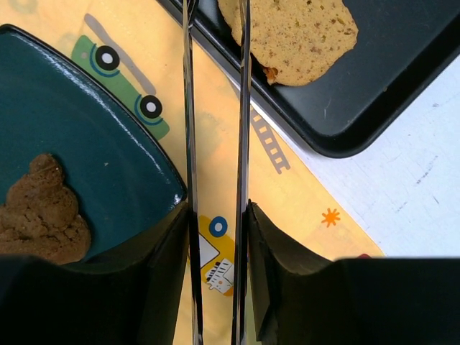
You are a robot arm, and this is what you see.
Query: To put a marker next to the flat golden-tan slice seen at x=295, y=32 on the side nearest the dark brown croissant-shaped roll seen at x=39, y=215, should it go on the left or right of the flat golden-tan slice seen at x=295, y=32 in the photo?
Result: Left
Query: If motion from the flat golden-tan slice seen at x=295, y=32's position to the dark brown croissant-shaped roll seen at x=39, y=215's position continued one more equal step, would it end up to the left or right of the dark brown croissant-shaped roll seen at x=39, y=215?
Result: Left
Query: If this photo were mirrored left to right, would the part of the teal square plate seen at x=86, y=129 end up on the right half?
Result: Yes
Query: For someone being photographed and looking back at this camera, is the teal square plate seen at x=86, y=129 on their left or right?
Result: Right
